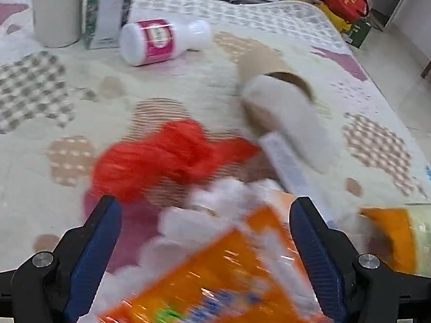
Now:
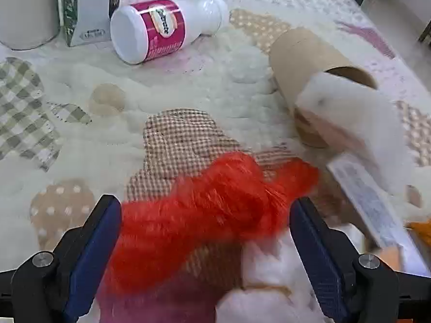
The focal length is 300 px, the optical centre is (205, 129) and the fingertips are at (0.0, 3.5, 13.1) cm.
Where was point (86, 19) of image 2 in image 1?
[102, 29]
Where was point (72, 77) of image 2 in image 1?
[88, 70]
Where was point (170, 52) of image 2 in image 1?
[163, 59]
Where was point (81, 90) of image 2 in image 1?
[93, 79]
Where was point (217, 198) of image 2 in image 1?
[171, 140]
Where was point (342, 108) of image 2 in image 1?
[267, 96]
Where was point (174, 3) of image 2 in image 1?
[170, 23]
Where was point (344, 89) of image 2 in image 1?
[271, 84]
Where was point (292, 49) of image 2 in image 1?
[250, 60]
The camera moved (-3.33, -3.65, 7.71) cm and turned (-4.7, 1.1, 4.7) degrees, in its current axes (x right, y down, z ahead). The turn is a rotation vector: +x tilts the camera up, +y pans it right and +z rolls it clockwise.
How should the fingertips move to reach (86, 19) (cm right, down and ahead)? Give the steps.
Same point in image 1: (102, 29)
Lens distortion: too large to triangulate
Estimated depth ≈ 22.9 cm
Right of the camera ≈ -10.2 cm
Down from the camera ≈ -9.4 cm
From the fingertips = (right, down, depth) − fingertips = (-10.2, -9.4, 22.9) − (0.0, 3.5, 13.1) = (-10.2, -12.9, 9.8) cm
Between the fingers? no
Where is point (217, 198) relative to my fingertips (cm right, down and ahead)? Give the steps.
Same point in image 1: (171, 140)
Lens distortion: small
Corrected for the turn = (171, 140) rotated by (4.7, -1.1, -4.7) degrees = (165, 118)
Disparity in y = 118 − 198 = -80 px
Pixels from centre = 118 − 129 = -11 px
Depth = (focal length × move down − pixels from centre × move ahead) / disparity = (300 × (-3.65) − (-11) × 7.71) / (-80) = (-1095 − (-84.81)) / (-80) = -1010.19 / (-80) = 12.6 cm
Right of the camera = (x − centre x) × depth / focal length = (217 − 205) × 12.6 / 300 = 0.5 cm
Down from the camera = (y − centre y) × depth / focal length = (198 − 129) × 12.6 / 300 = 2.9 cm
From the fingertips = (right, down, depth) − fingertips = (0.5, 2.9, 12.6) − (0.0, 3.5, 13.1) = (0.5, -0.6, -0.5) cm
Between the fingers? yes
